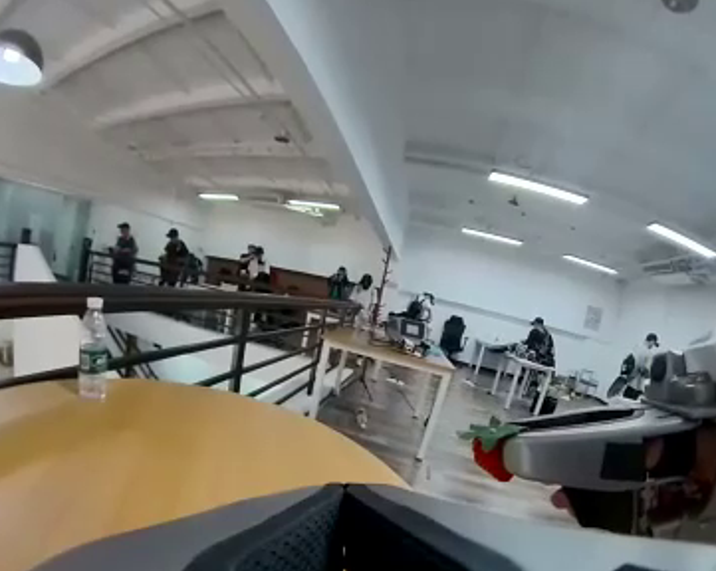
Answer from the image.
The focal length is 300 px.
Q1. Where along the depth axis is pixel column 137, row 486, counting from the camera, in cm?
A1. Around 32.1 centimeters

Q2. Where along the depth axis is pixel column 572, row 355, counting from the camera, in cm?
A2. Around 561.6 centimeters

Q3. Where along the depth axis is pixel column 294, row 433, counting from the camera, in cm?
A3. Around 63.7 centimeters

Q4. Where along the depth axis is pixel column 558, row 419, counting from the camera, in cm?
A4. Around 18.4 centimeters

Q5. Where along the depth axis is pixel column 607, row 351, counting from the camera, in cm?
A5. Around 551.3 centimeters

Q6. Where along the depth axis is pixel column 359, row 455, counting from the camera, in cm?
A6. Around 60.9 centimeters

